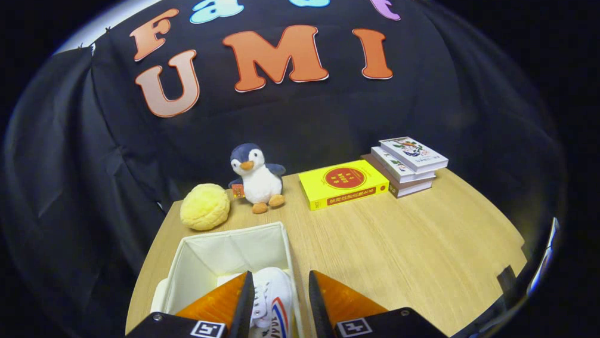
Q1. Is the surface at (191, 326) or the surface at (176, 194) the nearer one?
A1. the surface at (191, 326)

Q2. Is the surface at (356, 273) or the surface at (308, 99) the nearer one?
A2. the surface at (356, 273)

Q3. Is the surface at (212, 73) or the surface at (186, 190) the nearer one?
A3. the surface at (212, 73)

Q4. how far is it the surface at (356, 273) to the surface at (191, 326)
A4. 0.375m

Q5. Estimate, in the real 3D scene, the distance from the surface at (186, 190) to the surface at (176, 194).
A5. 0.083m

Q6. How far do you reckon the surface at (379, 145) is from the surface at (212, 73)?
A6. 0.804m

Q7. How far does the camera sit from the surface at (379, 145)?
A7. 0.874m

